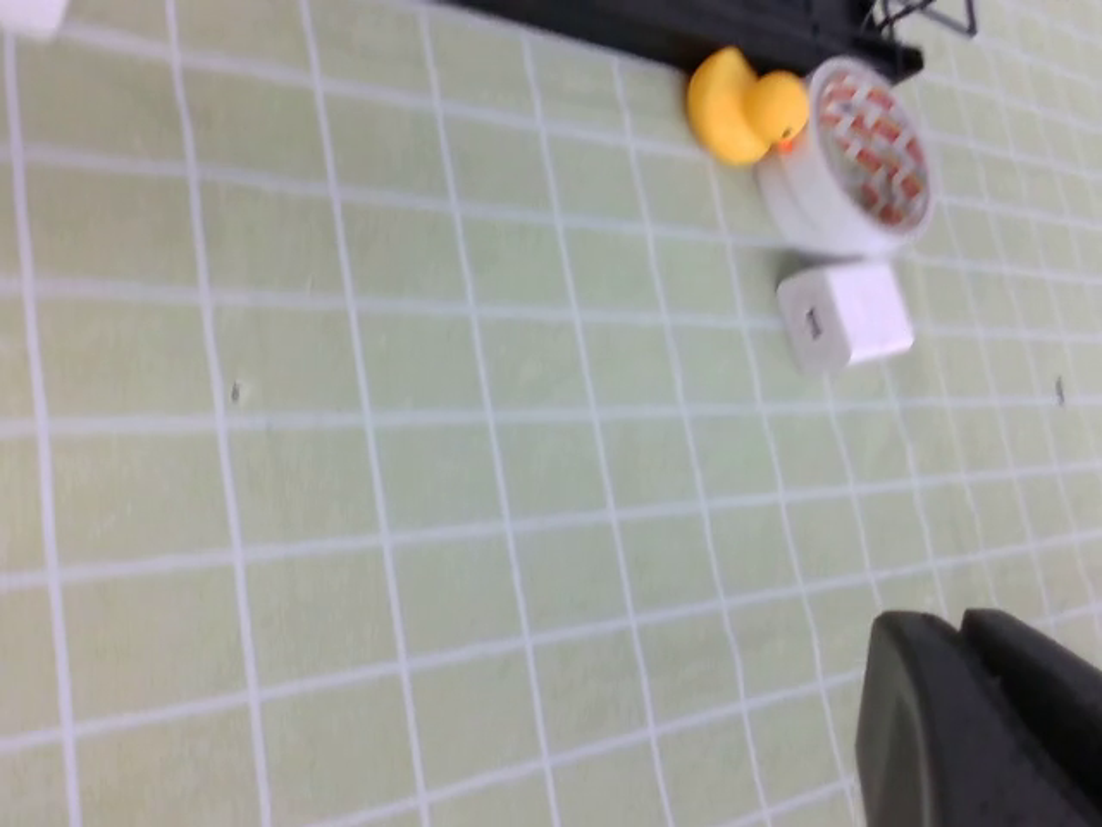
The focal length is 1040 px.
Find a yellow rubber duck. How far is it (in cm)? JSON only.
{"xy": [744, 112], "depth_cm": 46.0}
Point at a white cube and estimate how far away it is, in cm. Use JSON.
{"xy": [844, 310], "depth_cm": 46.0}
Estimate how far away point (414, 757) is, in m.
0.314
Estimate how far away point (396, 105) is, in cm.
37.9
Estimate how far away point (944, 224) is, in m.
0.588
